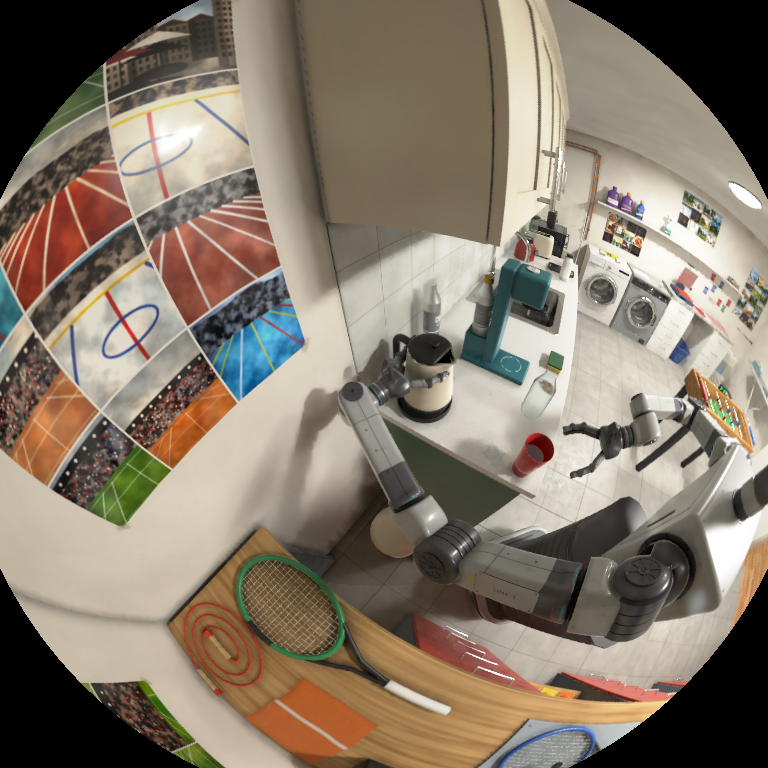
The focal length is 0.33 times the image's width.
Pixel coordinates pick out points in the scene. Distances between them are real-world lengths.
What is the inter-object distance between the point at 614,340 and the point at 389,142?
11.599 feet

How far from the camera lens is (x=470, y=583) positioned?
31.2cm

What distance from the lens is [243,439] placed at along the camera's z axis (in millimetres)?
486

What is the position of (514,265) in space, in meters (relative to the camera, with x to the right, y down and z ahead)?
(0.378, -0.344, 0.624)

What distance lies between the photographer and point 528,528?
1044 millimetres

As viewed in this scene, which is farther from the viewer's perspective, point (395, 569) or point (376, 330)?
point (395, 569)

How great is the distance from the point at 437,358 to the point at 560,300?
3.803 ft

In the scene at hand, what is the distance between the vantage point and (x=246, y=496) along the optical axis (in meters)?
0.552

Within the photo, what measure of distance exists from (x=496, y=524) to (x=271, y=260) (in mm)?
1658

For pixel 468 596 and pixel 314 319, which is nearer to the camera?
pixel 314 319

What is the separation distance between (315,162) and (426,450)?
0.820 metres

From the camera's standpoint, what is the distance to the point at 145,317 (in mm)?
236

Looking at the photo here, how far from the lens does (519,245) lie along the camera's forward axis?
1525 millimetres

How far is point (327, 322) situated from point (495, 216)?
1.358ft

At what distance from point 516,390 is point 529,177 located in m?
0.683

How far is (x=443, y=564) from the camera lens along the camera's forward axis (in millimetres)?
342

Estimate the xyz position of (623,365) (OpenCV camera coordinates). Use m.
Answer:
(2.709, -0.209, 2.004)

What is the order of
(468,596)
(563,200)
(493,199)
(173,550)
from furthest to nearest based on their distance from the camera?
1. (563,200)
2. (468,596)
3. (173,550)
4. (493,199)

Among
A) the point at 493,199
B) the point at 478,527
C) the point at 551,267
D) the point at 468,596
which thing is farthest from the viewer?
the point at 551,267

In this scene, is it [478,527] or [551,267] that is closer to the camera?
[478,527]

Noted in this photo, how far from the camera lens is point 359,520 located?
1403 millimetres

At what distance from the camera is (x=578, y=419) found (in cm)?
168.4

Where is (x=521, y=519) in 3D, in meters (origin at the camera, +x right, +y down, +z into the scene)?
(0.857, 0.844, 1.287)
